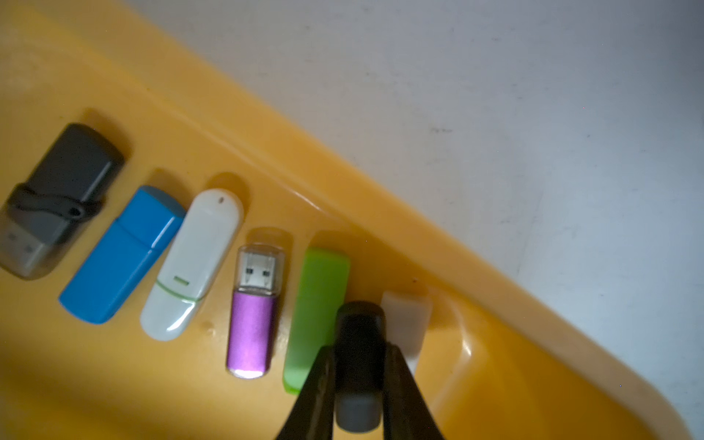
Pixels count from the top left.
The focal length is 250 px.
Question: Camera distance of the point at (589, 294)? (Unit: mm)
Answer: 114 millimetres

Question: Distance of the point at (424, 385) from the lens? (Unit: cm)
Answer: 12 centimetres

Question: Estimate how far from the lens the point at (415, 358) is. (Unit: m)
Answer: 0.10 metres

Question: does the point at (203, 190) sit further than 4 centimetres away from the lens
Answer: yep

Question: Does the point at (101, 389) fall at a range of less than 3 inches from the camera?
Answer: nope

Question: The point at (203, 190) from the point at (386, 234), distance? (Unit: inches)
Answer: 3 inches

